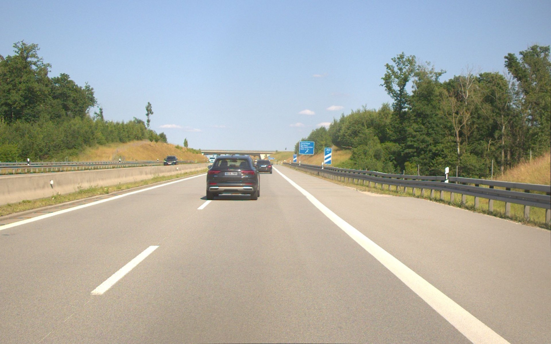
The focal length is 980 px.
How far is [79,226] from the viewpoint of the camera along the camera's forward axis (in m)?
21.2

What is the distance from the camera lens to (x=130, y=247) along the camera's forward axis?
16524 mm

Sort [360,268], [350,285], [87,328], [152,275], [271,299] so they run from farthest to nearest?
[360,268] → [152,275] → [350,285] → [271,299] → [87,328]

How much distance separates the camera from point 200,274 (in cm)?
1287

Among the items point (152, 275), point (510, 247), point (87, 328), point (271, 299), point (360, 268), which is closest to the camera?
point (87, 328)

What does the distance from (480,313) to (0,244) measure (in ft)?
32.3

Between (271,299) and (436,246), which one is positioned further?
(436,246)

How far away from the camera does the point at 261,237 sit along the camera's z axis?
1904 centimetres

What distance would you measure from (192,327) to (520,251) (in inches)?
352

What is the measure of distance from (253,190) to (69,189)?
7.26 metres

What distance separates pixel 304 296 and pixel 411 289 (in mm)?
1427

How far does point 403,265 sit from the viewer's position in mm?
14118

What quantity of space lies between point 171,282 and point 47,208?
16.5 meters

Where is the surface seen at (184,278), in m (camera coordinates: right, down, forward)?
(-1.13, 1.37, 12.41)

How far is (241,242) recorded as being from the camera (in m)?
17.7

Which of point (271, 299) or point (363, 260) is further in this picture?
point (363, 260)

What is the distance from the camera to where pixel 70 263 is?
14.0m

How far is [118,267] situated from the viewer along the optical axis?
13571 mm

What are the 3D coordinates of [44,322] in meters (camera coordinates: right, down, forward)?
(-2.10, 1.40, 9.03)

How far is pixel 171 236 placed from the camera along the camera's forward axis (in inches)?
748

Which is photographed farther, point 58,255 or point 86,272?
point 58,255

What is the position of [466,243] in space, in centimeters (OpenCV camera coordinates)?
(349, 135, 1782)

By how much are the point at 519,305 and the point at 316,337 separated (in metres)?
2.96
